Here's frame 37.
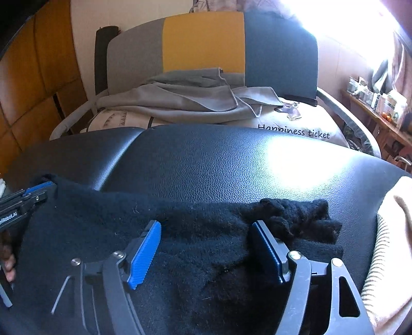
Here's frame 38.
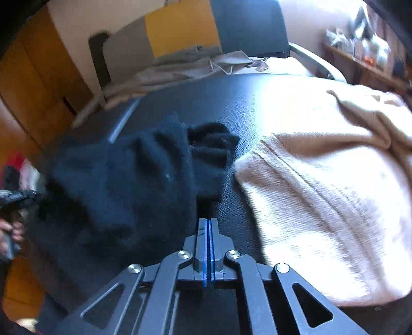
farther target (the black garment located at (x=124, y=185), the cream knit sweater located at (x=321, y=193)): the black garment
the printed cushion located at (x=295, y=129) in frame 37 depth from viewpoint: 43 centimeters
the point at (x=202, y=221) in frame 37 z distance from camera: 11 centimeters
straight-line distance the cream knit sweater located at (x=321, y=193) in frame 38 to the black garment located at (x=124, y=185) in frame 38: 19 centimeters
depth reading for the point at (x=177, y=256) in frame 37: 10 centimeters
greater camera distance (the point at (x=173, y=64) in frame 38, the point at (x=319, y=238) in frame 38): the point at (x=173, y=64) in frame 38
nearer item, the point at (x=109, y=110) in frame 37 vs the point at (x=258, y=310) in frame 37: the point at (x=258, y=310) in frame 37
